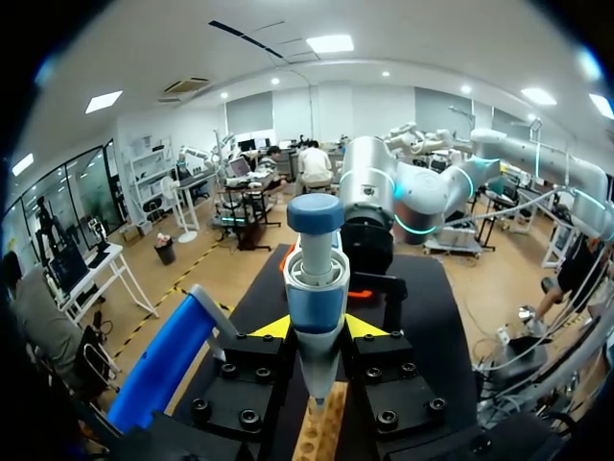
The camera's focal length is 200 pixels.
The picture puts the point at <366, 134> at a depth of 449cm.
The point at <421, 372> and the point at <374, 152> are 49cm apart.
The point at <227, 124> and the point at <214, 87> are 231cm apart.
The camera depth at the point at <421, 372> is 36cm.
The camera depth at the point at <178, 286> is 174cm.
A straight line from the point at <178, 286> to the point at <366, 134> would be 493cm long.
Relative to the camera, the point at <227, 124> is deeper than the point at <191, 137> by 104cm.
